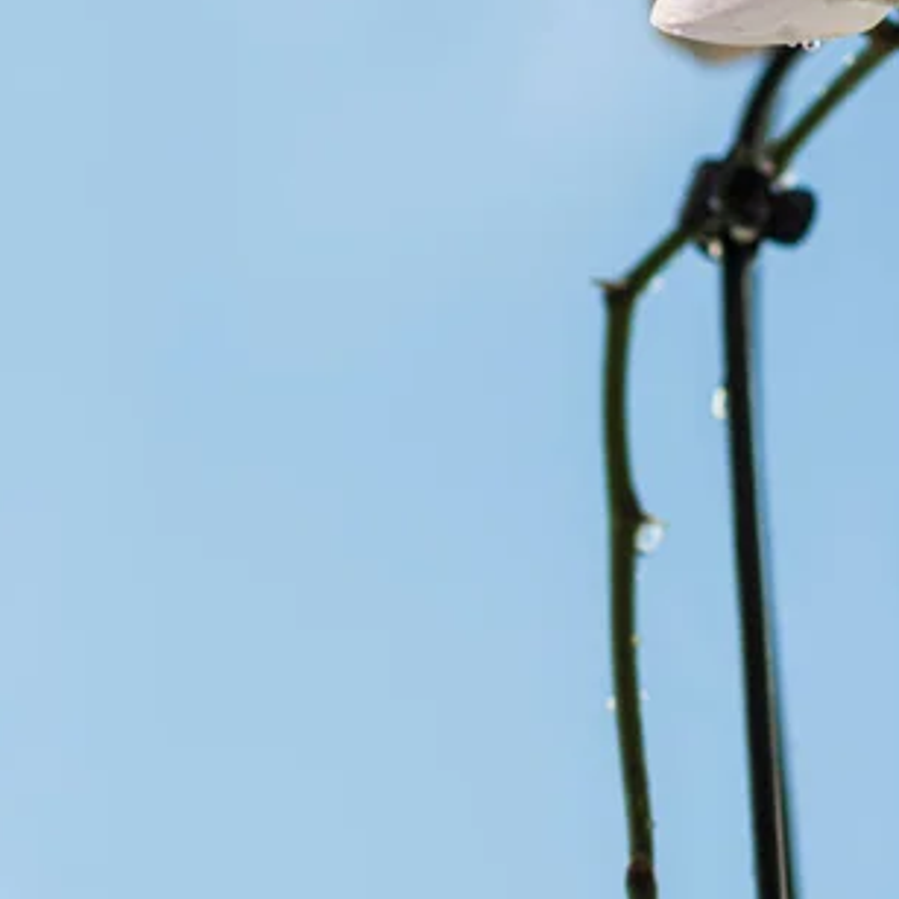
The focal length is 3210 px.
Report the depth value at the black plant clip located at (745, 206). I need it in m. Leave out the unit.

0.577

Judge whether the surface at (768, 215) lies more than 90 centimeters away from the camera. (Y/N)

N

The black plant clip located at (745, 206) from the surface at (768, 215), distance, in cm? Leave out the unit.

0.5

